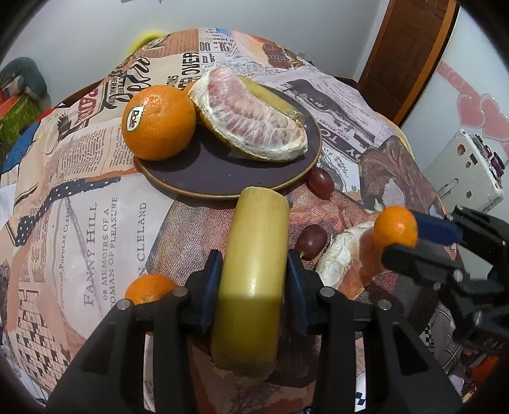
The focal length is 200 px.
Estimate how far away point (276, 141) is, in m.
0.159
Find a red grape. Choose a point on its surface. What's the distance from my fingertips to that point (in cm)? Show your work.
Where the fingertips would meet: pixel (254, 256), depth ≈ 13.1 cm
Red grape: pixel (320, 182), depth ≈ 15.3 cm
Forward = object depth - fingertip depth = 15.3 - 13.1 = 2.2 cm
Right of the fingertips ≈ 5.4 cm
Down from the fingertips ≈ -5.4 cm
Distance = √(forward² + right² + down²) = √(2.2² + 5.4² + (-5.4)²) = 7.9 cm
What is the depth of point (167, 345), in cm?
4.6
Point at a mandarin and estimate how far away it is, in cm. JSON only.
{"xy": [159, 117], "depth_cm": 12.1}
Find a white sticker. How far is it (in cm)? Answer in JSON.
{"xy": [135, 115], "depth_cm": 11.4}
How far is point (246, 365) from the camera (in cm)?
7.1
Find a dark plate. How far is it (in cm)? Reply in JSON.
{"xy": [207, 170], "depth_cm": 16.1}
